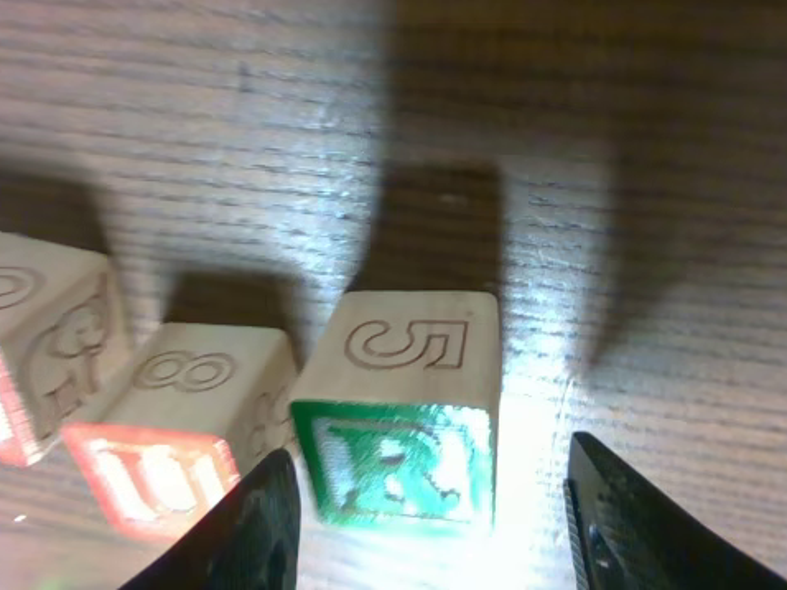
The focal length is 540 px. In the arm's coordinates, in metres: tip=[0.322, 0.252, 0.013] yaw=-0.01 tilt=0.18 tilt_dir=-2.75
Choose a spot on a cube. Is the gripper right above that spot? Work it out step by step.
Cube: pixel (12, 327)
Spot straight below the gripper: (416, 487)
Offset right in the picture ≈ -0.067 m
Offset up in the picture ≈ 0.028 m
Picture right, in the arm's axes = (cos(yaw), sin(yaw)) = (cos(-0.01), sin(-0.01)) = (1.000, -0.010)
Picture up, in the arm's axes = (-sin(yaw), cos(yaw)) = (0.010, 1.000)
Move = offset right × picture right + offset up × picture up = -0.067 × (1.000, -0.010) + 0.028 × (0.010, 1.000) = (-0.067, 0.029) m
New position = tip + move = (0.322, 0.252) + (-0.067, 0.029) = (0.255, 0.281) m
Length of the move = √((-0.067)² + 0.029²) = 0.073 m
Lined up (within 0.02 m)? 0.073 ≥ 0.02, so no
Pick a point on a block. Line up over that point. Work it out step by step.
Block: pixel (395, 393)
Spot straight below the gripper: (416, 487)
Offset right in the picture ≈ -0.002 m
Offset up in the picture ≈ 0.027 m
Picture right, in the arm's axes = (cos(yaw), sin(yaw)) = (cos(-0.01), sin(-0.01)) = (1.000, -0.010)
Picture up, in the arm's axes = (-sin(yaw), cos(yaw)) = (0.010, 1.000)
Move = offset right × picture right + offset up × picture up = -0.002 × (1.000, -0.010) + 0.027 × (0.010, 1.000) = (-0.002, 0.027) m
New position = tip + move = (0.322, 0.252) + (-0.002, 0.027) = (0.320, 0.279) m
Length of the move = √((-0.002)² + 0.027²) = 0.027 m
Already lined up (within 0.02 m)? 0.027 ≥ 0.02, so no
